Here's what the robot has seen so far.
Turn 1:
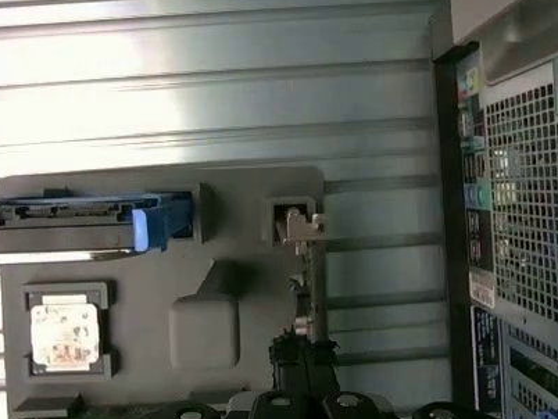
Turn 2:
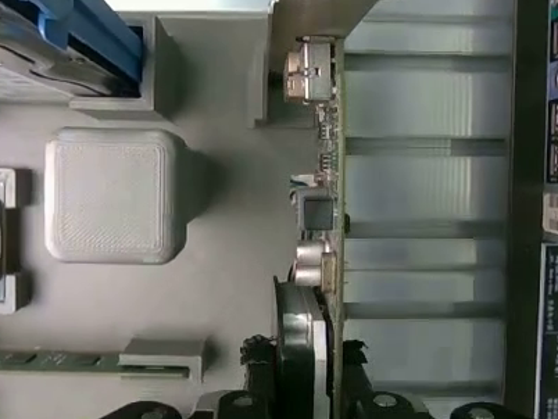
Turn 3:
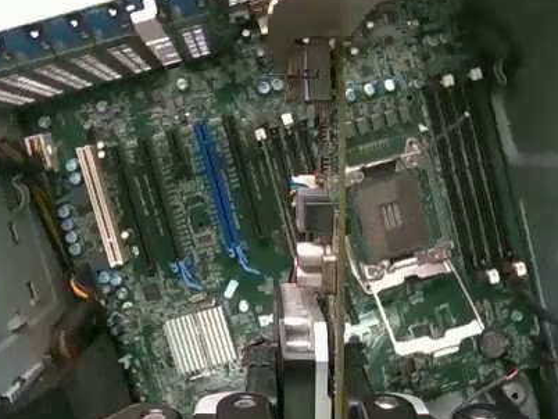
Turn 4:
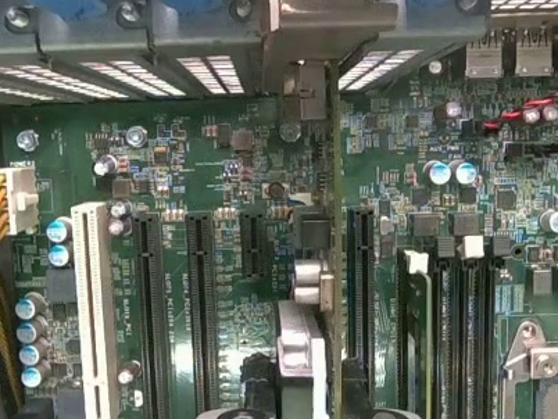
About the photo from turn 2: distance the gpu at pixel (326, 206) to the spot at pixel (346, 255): 12.6 cm
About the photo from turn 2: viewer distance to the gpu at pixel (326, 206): 14.2 cm
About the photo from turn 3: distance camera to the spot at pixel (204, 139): 38.1 cm
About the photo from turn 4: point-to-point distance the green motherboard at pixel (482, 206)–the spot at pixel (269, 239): 8.4 cm
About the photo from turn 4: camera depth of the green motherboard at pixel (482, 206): 21.4 cm
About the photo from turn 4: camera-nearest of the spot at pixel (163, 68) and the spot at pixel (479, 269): The spot at pixel (163, 68)
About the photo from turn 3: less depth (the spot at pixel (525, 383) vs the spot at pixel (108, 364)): The spot at pixel (108, 364)
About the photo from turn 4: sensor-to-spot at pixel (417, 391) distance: 21.8 cm
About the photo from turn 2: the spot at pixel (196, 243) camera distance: 25.6 cm
